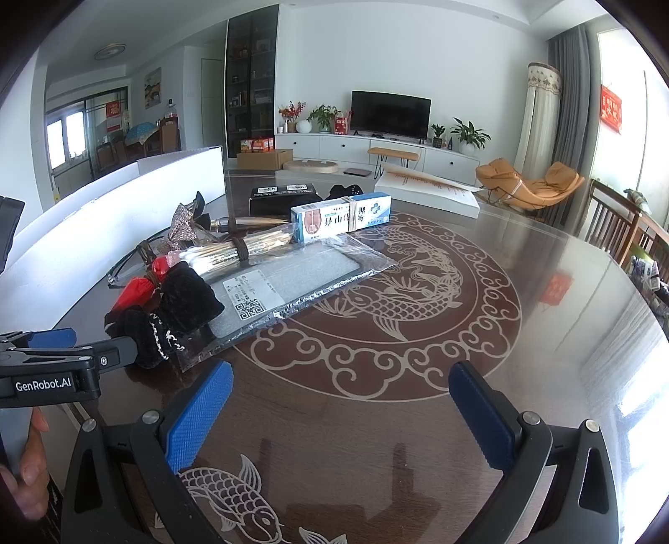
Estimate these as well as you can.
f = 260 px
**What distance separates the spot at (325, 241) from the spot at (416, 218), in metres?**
~0.185 metres

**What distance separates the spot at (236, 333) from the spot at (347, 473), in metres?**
~0.125 metres

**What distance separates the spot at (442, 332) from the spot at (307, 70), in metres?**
~3.468 metres

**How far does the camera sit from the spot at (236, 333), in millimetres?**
Somewhere near 180 millimetres.

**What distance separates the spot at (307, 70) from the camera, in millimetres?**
Approximately 2312 millimetres.

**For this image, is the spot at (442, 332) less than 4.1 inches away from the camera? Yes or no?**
no

